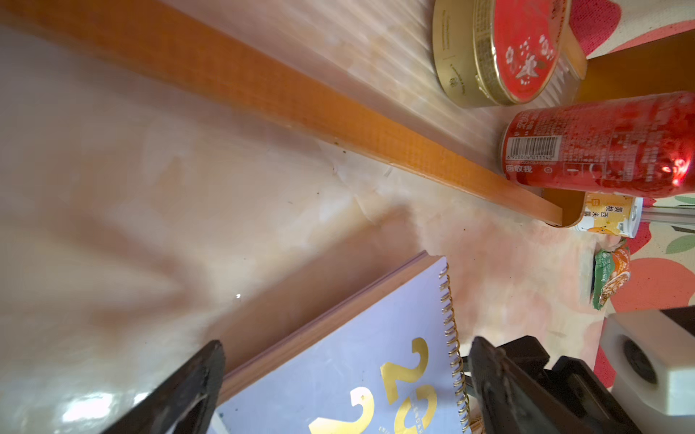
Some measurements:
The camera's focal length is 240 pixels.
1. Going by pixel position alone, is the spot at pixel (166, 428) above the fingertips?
No.
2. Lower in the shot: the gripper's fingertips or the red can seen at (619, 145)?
In the shot, the gripper's fingertips appear lower than the red can seen at (619, 145).
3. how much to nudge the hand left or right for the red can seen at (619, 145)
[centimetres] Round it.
About 18 centimetres to the right.
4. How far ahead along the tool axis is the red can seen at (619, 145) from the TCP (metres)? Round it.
0.10 metres.
